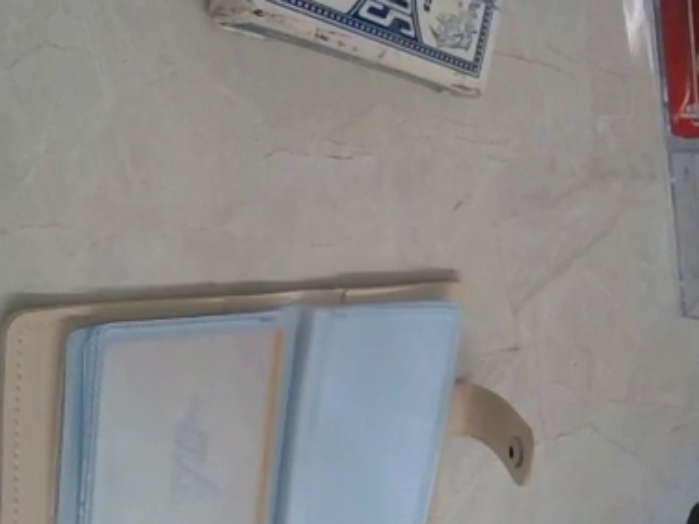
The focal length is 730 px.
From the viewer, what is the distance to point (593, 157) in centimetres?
30.6

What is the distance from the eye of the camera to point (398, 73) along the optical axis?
21.1 centimetres

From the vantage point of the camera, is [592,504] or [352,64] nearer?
[352,64]

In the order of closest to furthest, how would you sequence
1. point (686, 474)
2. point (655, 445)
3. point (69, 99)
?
point (69, 99)
point (655, 445)
point (686, 474)

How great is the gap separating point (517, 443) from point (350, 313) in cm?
8.0

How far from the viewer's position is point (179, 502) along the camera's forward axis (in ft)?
0.658

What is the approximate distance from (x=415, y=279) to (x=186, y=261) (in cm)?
8.9

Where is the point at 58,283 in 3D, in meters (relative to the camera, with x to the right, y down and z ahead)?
(-0.071, 0.005, 0.175)

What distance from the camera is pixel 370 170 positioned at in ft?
0.756

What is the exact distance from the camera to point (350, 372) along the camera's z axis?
0.229 meters

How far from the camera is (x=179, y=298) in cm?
19.7

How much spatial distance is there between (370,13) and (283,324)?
0.089m

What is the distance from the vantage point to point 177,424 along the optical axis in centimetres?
19.5

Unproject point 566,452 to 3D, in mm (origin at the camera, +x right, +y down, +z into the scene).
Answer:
(102, 90, 347)

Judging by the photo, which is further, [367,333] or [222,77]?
[367,333]

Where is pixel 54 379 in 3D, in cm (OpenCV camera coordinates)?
(-7.3, 2.9, 17.8)

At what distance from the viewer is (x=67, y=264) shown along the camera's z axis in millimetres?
176

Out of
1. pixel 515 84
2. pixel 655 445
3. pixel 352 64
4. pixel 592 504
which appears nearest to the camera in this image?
pixel 352 64

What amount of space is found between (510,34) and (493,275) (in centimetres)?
8.8

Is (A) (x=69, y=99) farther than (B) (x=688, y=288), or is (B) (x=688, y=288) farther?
(B) (x=688, y=288)

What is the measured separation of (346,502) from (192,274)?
0.318ft

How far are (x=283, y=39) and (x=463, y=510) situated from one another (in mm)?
207

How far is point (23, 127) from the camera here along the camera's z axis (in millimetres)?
162
